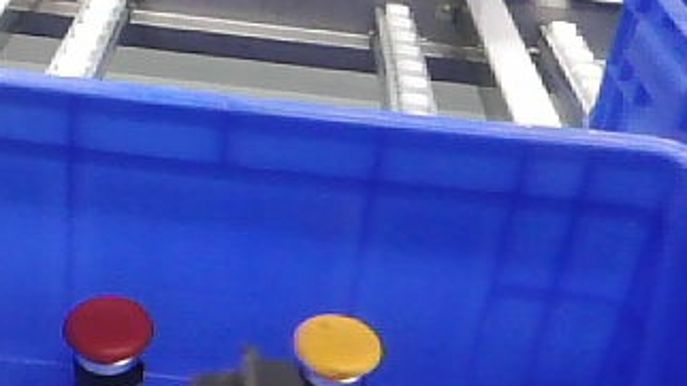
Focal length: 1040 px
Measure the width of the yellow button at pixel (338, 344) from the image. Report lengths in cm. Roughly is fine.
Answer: About 4 centimeters across.
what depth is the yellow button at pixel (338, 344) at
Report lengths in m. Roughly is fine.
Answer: Looks like 0.44 meters.
